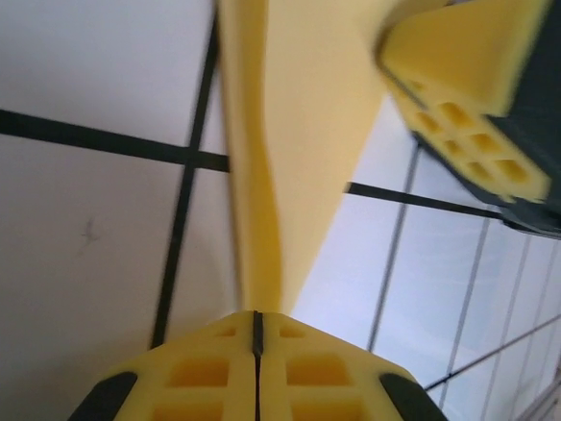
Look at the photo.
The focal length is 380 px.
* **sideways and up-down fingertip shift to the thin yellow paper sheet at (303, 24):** Right 0.011 metres; up 0.068 metres.
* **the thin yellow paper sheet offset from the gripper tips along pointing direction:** 0.039 metres.
